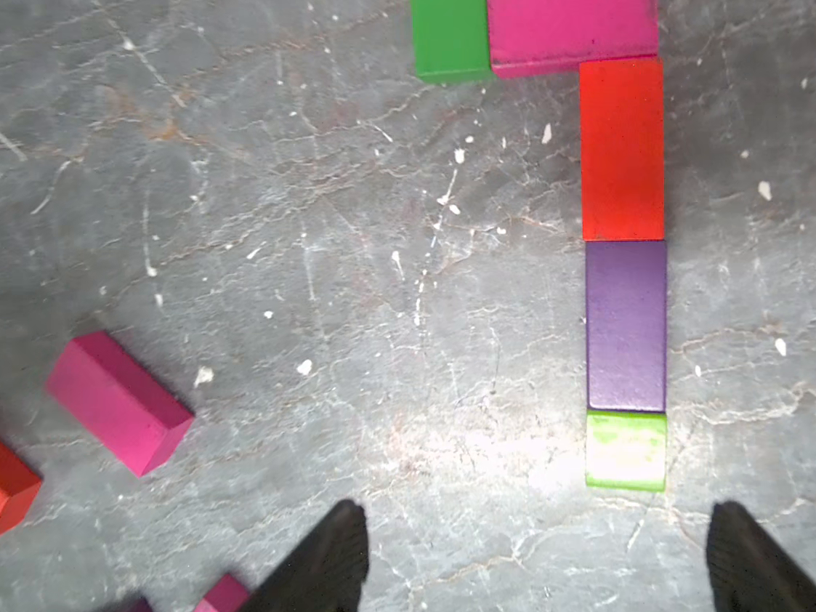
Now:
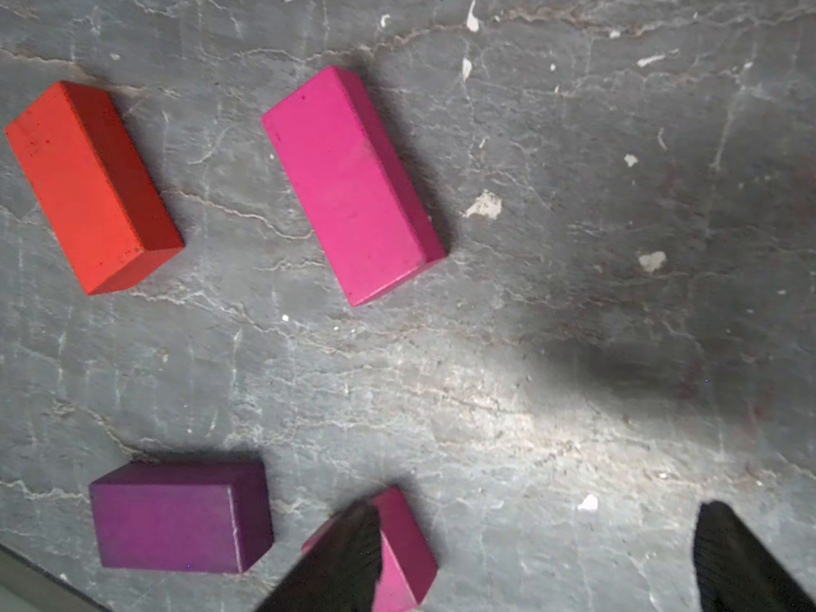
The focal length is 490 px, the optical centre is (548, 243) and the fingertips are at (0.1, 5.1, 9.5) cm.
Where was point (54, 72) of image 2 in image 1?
out of view
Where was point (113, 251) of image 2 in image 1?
out of view
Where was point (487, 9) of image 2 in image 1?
[156, 260]
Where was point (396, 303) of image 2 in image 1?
[179, 457]
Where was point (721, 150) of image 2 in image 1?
[312, 288]
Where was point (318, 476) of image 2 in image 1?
[180, 590]
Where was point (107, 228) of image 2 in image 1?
out of view
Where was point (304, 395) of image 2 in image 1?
[151, 541]
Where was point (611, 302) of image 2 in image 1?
[294, 402]
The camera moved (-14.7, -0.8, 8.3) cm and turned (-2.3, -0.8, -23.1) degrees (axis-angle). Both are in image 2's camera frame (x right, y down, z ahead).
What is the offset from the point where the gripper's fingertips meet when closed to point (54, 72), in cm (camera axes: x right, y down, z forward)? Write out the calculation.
Same point in image 1: out of view, so can't triangulate
Depth ≈ 17.6 cm
Right of the camera ≈ -17.8 cm
Down from the camera ≈ -5.7 cm
From the fingertips = (right, down, depth) − fingertips = (-17.8, -5.7, 17.6) − (0.1, 5.1, 9.5) = (-17.9, -10.8, 8.1) cm
Would closing now pinch that exact spot? no
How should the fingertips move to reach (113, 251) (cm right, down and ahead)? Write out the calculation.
Same point in image 1: out of view, so can't triangulate
Depth ≈ 15.9 cm
Right of the camera = (x − centre x) × depth / focal length = (113 − 548) × 15.9 / 490 = -14.1 cm
Down from the camera = (y − centre y) × depth / focal length = (251 − 243) × 15.9 / 490 = 0.3 cm
From the fingertips = (right, down, depth) − fingertips = (-14.1, 0.3, 15.9) − (0.1, 5.1, 9.5) = (-14.2, -4.8, 6.4) cm
Would closing now pinch that exact spot? no
